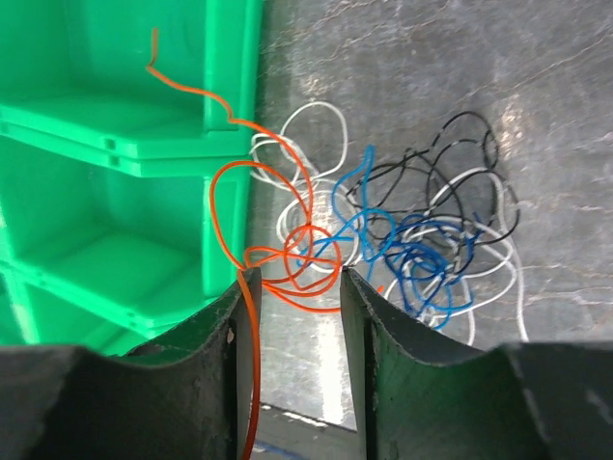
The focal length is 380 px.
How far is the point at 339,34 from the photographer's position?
0.213 meters

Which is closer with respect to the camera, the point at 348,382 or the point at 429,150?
the point at 429,150

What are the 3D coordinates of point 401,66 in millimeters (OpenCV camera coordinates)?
(52, -91, 208)

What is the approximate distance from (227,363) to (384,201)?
180 mm

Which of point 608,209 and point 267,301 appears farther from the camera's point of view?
point 267,301

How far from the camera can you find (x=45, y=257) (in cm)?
29.3

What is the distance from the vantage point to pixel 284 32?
0.735ft

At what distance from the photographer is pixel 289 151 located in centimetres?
25.3

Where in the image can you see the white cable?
(317, 120)

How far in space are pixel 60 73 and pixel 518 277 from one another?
0.349 m

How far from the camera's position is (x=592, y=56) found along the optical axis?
0.580 feet

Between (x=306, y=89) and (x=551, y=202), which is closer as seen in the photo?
(x=551, y=202)

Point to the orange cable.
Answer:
(228,182)

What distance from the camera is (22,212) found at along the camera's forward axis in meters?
0.281

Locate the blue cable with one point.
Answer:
(423, 264)

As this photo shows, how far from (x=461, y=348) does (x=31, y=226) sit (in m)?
0.329

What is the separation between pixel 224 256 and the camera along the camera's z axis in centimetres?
25.8

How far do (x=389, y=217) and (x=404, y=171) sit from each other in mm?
32

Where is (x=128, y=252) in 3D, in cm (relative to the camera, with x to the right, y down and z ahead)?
(-14.9, 1.9, 31.6)

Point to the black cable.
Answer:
(461,144)

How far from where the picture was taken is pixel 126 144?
7.78 inches
